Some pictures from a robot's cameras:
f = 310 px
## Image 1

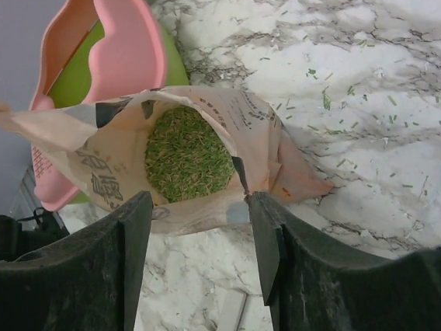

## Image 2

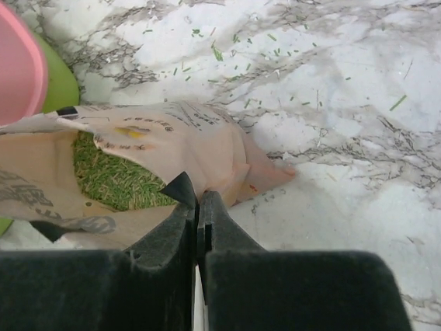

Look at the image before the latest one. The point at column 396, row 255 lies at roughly 27.0 cm from the camera.
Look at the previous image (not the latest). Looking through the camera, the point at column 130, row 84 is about 37.5 cm away.
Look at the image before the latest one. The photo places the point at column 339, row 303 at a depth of 5.6 cm.
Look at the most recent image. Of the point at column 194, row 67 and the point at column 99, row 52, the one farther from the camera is the point at column 99, row 52.
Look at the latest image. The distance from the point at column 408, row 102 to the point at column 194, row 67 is 22.9 cm.
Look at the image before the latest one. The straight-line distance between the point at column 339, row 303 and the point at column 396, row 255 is 25.7 cm.
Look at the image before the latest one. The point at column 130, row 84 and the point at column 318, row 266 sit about 36.0 cm from each other.
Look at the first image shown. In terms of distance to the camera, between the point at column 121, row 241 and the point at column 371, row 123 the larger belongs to the point at column 371, row 123.
